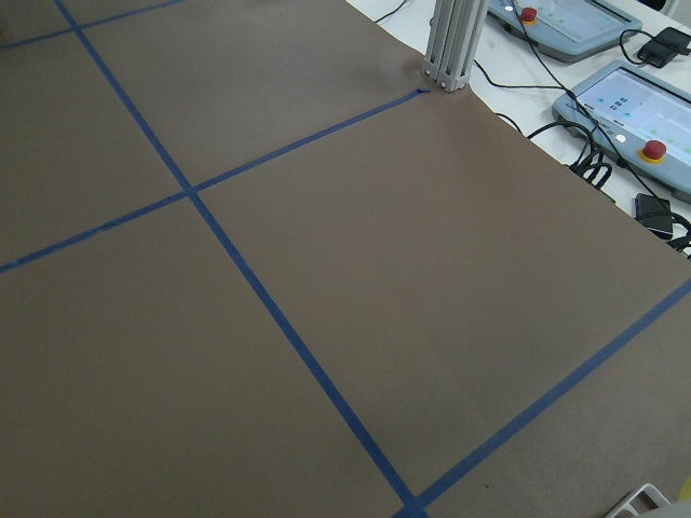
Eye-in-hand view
Out of point (171, 423) and point (530, 130), which one is the farther away? Answer: point (530, 130)
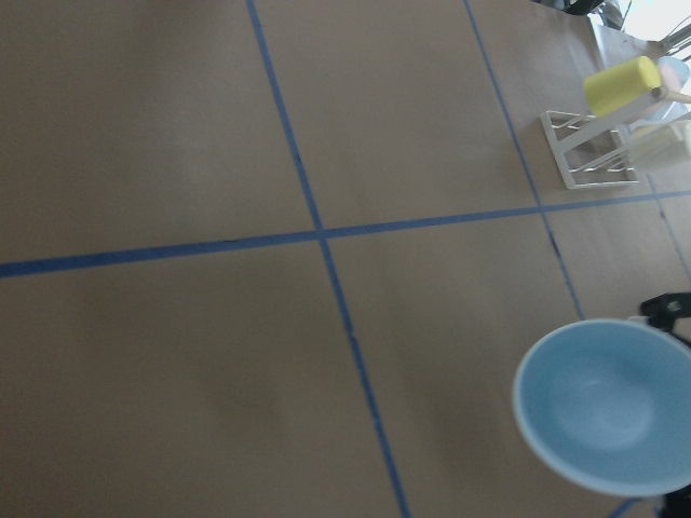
Out of point (4, 146) and point (247, 186), which one is the farther away? Answer: point (247, 186)
